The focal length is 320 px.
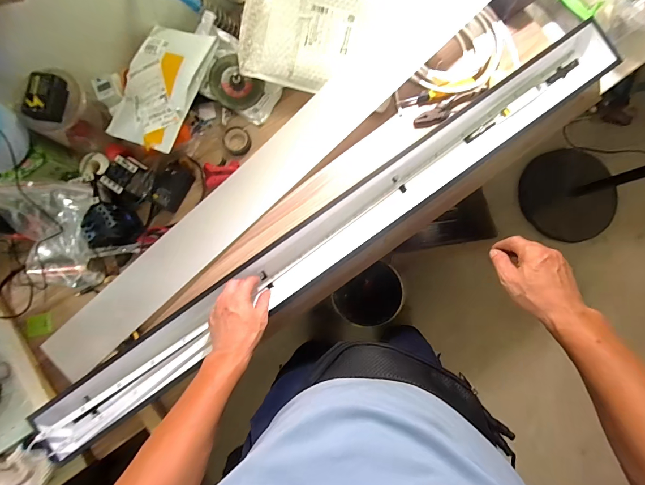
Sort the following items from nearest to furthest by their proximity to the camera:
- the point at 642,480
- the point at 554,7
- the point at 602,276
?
the point at 642,480, the point at 554,7, the point at 602,276

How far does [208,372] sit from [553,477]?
1.583 metres

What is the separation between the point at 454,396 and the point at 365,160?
45.9 centimetres

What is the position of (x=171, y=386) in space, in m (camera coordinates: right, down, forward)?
(-0.260, 0.247, 0.549)

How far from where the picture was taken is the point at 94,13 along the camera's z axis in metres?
0.548

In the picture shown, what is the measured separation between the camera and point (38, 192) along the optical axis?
20.85 inches

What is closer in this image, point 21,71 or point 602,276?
point 21,71

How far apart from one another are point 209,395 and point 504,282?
16.34 inches

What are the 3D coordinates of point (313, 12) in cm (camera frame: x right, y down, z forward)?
(-1.6, -40.9, 57.0)

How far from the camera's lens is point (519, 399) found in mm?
1314

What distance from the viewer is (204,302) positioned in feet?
1.824

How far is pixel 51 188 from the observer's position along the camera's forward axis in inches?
20.91

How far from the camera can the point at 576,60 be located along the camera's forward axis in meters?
0.620

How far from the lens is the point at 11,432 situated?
0.550m

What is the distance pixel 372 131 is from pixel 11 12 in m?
0.593

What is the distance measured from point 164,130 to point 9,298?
1.507 ft

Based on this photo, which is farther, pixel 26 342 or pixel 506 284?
pixel 26 342

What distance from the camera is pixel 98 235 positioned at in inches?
22.07

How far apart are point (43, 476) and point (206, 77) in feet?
2.526

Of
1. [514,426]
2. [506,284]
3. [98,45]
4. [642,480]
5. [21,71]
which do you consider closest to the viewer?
[642,480]

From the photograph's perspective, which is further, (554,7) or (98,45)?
(554,7)

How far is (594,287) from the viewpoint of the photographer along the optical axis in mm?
1503

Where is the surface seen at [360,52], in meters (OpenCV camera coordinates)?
(0.071, -0.351, 0.590)
